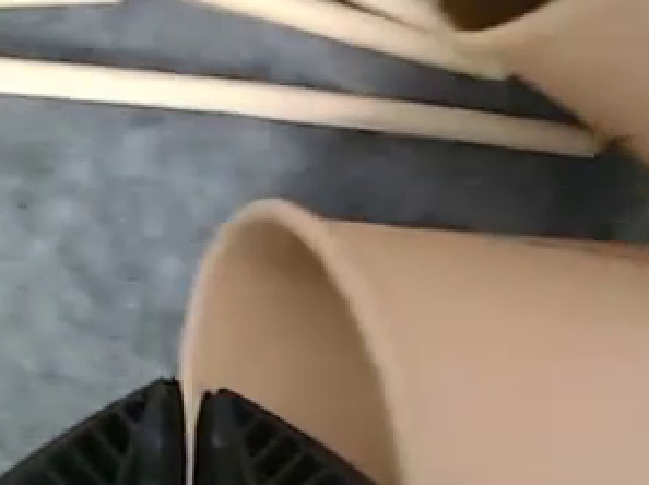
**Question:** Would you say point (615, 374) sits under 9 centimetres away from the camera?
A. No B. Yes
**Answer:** A

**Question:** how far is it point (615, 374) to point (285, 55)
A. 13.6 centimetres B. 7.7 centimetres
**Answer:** B

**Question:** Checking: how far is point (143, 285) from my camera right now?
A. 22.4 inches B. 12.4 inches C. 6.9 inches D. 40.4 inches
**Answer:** C

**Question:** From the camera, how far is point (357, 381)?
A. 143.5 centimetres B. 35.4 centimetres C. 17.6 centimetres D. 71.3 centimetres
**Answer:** C

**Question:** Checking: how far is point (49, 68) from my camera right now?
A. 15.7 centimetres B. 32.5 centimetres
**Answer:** A

